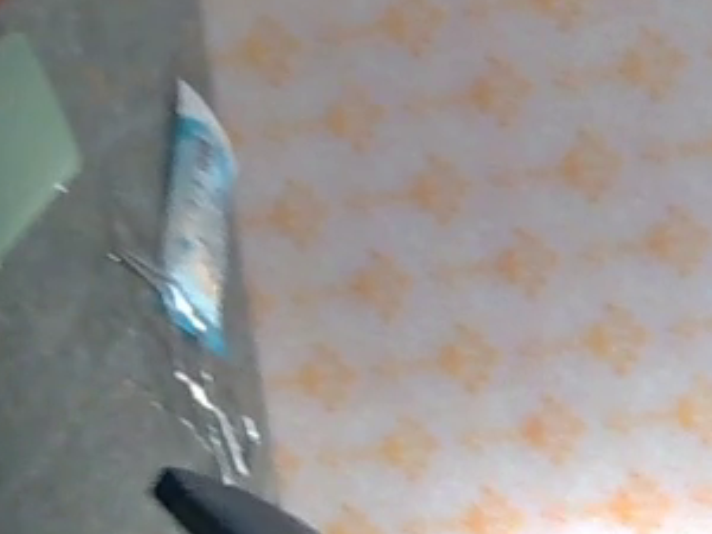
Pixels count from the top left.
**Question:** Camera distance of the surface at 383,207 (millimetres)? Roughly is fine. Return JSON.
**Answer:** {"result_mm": 792}

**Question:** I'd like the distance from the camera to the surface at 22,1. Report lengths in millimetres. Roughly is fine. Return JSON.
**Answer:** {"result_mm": 480}

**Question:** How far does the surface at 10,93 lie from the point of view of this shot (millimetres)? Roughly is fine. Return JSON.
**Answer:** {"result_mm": 425}

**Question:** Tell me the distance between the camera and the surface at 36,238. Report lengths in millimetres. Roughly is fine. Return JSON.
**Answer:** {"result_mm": 463}

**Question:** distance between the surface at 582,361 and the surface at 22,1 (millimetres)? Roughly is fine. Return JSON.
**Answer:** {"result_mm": 506}

